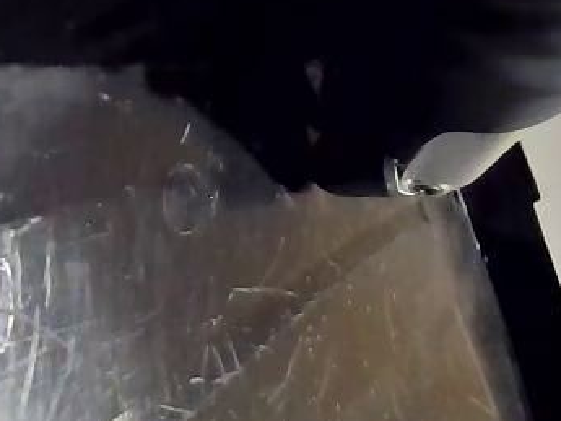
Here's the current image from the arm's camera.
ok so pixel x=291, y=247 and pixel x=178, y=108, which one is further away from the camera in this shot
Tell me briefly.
That would be pixel x=291, y=247.
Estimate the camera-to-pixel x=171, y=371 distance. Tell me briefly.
Estimated at 88mm.
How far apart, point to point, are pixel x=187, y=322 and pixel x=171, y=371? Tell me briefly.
The distance is about 9mm.
